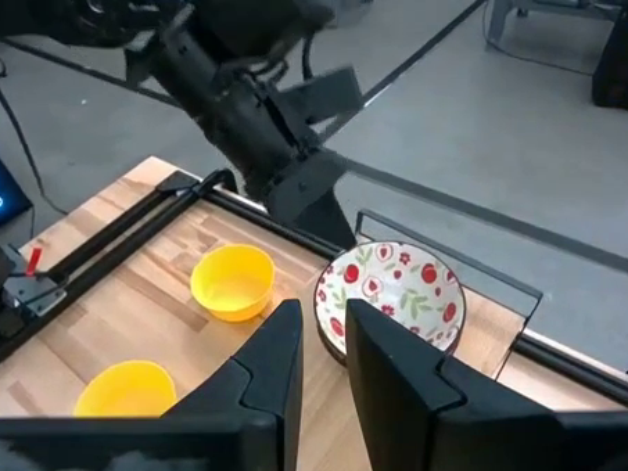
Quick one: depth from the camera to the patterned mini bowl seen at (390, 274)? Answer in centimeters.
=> 41.3 centimeters
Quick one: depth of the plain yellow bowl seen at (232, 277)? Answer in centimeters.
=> 67.6 centimeters
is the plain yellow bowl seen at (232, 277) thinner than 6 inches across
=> yes
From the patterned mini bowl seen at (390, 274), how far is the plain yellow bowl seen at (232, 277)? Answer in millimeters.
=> 318 millimeters
